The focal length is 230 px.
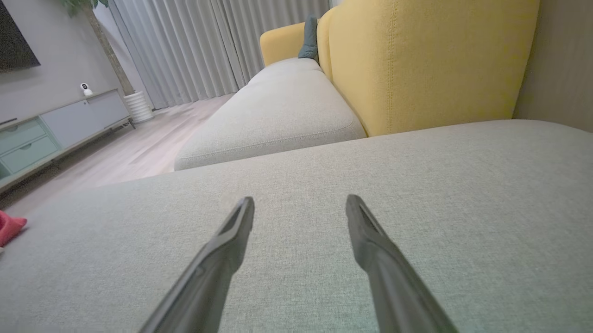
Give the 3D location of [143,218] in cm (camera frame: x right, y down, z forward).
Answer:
(-21.1, 4.5, 31.1)

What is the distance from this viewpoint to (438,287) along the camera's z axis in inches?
6.43

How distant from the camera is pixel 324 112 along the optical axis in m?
0.65

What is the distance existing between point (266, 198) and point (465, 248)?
0.21m

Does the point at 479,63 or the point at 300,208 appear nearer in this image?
the point at 300,208

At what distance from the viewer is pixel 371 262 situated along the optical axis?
7.8 cm

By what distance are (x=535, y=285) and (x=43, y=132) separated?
282.5 centimetres

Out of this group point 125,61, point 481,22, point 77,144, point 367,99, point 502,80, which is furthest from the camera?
point 125,61

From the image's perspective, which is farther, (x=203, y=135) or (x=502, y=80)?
(x=203, y=135)

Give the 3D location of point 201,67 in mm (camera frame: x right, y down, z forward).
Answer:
(-1422, -1752, 3367)

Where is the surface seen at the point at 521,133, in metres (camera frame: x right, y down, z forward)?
(0.332, -0.076, 0.324)

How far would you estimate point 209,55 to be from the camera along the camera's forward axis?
3290 mm

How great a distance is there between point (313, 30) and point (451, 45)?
77.82 inches

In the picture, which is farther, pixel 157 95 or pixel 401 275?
pixel 157 95

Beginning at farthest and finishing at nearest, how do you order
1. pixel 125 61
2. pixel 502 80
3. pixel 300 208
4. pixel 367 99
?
pixel 125 61, pixel 367 99, pixel 502 80, pixel 300 208

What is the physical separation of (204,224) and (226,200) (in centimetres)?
4.6

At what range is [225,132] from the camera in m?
0.66

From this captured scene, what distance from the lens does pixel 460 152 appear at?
30.1 centimetres

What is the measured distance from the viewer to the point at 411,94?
474mm

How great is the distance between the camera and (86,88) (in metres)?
2.50

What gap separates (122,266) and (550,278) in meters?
0.38

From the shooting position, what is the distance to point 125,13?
2.98 metres

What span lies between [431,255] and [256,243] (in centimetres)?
15.5
